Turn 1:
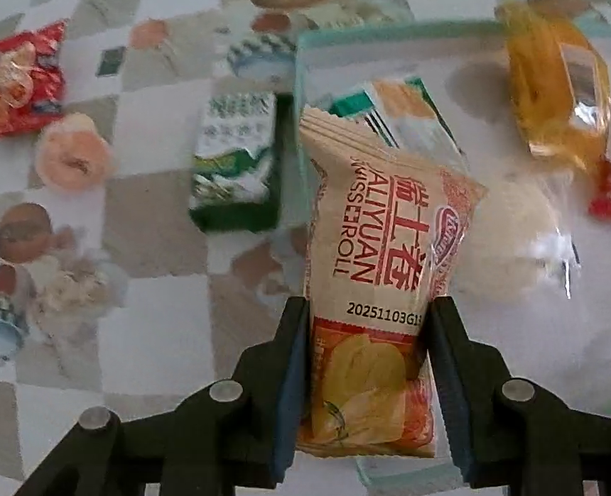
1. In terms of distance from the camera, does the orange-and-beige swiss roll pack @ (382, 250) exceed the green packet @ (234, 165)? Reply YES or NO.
NO
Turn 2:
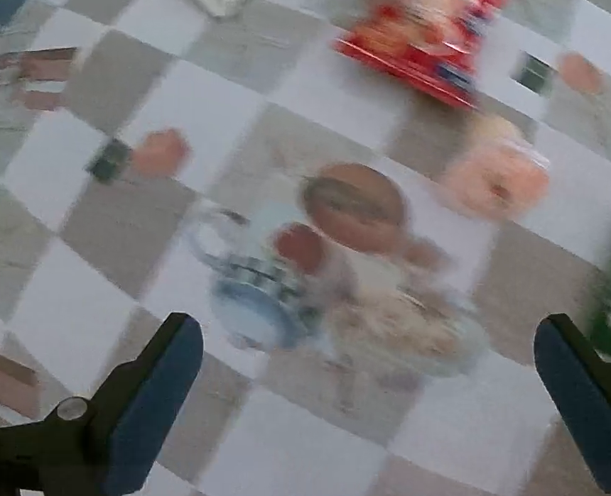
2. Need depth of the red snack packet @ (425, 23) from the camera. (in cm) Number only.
18.2
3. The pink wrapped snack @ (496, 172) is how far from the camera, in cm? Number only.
16.6
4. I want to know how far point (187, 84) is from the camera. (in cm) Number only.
22.4
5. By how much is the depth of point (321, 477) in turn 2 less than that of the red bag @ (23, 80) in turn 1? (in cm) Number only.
5.7
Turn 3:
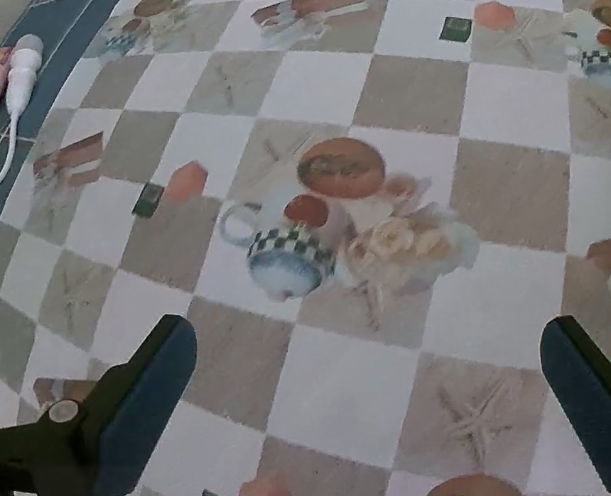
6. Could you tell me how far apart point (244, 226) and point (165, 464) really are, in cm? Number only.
15.0
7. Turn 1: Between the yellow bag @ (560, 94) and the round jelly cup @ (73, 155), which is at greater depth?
round jelly cup
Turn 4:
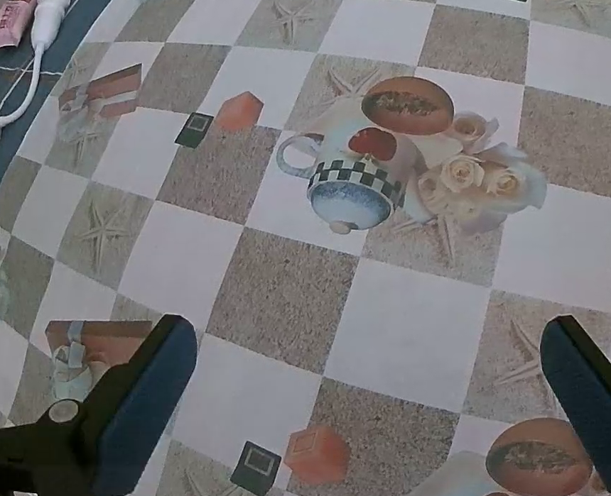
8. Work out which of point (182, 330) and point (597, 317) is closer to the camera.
point (182, 330)
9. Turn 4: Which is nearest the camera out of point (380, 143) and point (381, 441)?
point (381, 441)
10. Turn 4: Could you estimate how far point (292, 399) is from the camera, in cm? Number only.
20.1
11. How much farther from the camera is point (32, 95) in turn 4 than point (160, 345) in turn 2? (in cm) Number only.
24.1
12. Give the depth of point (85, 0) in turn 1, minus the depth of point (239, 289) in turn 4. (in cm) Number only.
6.2
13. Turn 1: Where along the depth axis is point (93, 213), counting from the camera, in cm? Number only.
23.5
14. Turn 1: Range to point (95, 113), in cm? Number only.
25.3
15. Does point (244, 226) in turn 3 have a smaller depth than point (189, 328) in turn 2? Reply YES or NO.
NO
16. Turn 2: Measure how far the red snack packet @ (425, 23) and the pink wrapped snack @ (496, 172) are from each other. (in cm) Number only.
8.1
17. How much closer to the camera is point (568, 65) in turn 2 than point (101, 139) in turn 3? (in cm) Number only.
11.7
